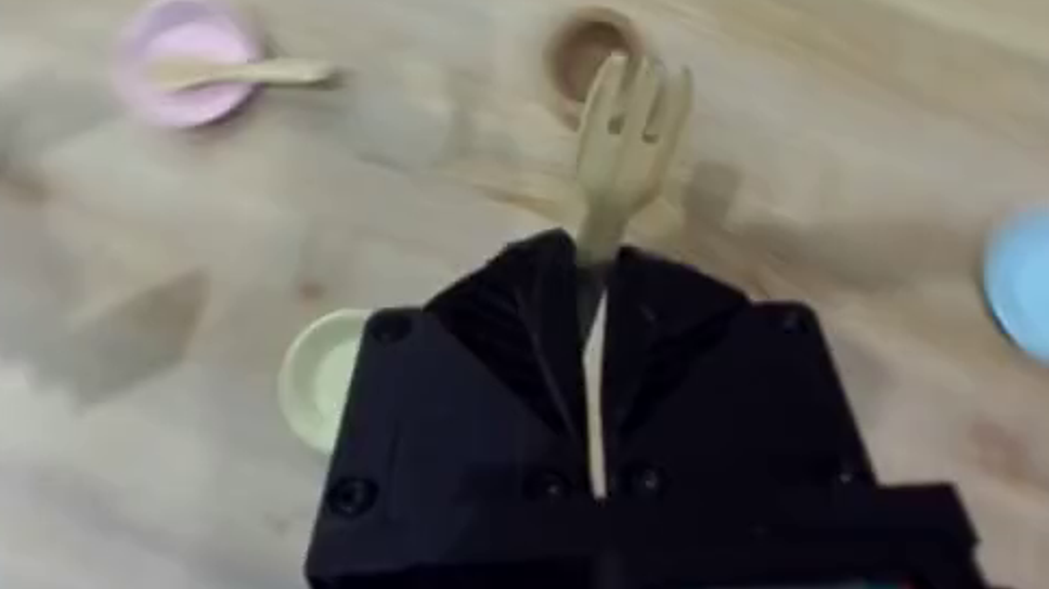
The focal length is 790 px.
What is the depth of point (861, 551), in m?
0.100
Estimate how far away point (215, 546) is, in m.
0.437
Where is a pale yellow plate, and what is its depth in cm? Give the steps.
Location: (319, 364)
Endpoints: (299, 438), (334, 313)
Apparent size = sqrt((334 - 299)^2 + (438 - 313)^2) = 130 px
Physical size ≈ 7.0 cm
Distance from the camera = focal length * physical size / apparent size = 790 * 7.0 / 130 = 42.5 cm
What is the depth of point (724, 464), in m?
0.118
